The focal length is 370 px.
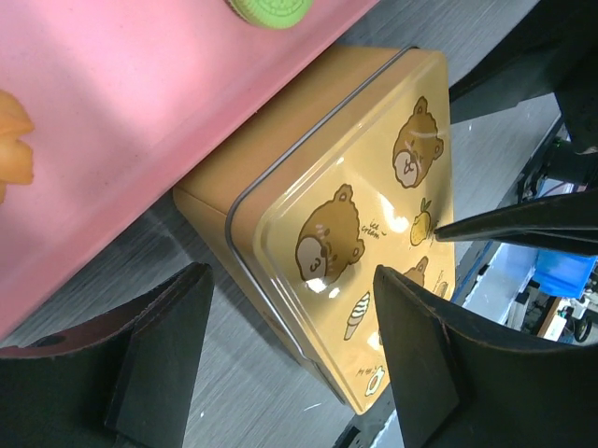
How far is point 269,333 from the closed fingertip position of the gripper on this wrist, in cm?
8.5

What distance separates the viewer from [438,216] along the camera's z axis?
0.650 feet

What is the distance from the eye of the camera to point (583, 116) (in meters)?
0.178

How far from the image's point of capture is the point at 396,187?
6.12 inches

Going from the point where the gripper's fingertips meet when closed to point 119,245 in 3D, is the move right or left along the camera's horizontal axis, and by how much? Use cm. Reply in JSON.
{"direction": "left", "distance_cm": 6.3}

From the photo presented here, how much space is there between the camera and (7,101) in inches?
3.63

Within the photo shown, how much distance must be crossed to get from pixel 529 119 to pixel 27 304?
21.27 inches

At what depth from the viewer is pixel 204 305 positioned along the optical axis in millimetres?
138

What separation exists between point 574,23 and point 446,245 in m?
0.122

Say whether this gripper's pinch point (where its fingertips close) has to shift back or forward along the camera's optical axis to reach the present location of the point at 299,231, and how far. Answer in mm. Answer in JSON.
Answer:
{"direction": "back", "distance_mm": 28}

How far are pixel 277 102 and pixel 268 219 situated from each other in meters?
0.063

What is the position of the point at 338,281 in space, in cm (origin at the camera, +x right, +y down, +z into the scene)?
(1.6, 2.2, 14.9)

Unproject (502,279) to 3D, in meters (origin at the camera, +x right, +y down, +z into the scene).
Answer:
(0.386, 0.102, 0.695)

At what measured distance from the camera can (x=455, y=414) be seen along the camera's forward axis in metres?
0.075

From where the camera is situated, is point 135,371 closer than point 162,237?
Yes

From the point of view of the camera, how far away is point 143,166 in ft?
0.416

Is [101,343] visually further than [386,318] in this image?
No

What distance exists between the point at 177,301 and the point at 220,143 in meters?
0.065

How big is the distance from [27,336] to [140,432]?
69 millimetres

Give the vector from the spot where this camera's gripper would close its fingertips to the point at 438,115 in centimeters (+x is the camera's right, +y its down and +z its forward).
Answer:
(6.3, -6.6, 0.9)

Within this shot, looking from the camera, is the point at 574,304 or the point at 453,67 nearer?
the point at 453,67

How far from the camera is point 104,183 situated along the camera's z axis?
120mm

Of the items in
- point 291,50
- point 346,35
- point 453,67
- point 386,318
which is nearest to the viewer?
point 386,318

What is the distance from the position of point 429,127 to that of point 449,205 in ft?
0.215

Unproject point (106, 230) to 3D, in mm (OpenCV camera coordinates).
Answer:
(-62, 1, 117)

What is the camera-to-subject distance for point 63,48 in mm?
100

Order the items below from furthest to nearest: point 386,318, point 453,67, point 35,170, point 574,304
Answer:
point 574,304, point 453,67, point 386,318, point 35,170
